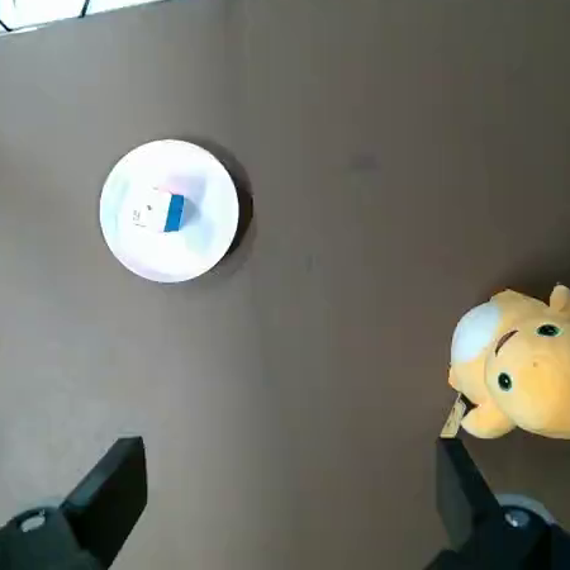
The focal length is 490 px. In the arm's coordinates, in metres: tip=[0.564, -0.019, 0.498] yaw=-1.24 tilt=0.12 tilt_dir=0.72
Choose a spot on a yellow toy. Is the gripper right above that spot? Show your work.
Yellow toy: at (532, 370)
Spot straight below the gripper: (334, 307)
Gap right in the picture ≈ 0.176 m
Gap up in the picture ≈ -0.038 m
Picture right, in the arm's axes = (cos(yaw), sin(yaw)) = (cos(-1.24), sin(-1.24)) = (0.325, -0.946)
Picture up, in the arm's axes = (-sin(yaw), cos(yaw)) = (0.946, 0.325)
Move = gap right × picture right + gap up × picture up = 0.176 × (0.325, -0.946) + (-0.038) × (0.946, 0.325) = (0.021, -0.179) m
New position = tip + move = (0.564, -0.019) + (0.021, -0.179) = (0.585, -0.198) m
Length of the move = √(0.021² + (-0.179)²) = 0.180 m
Lined up (within 0.02 m)? 0.180 ≥ 0.02, so no
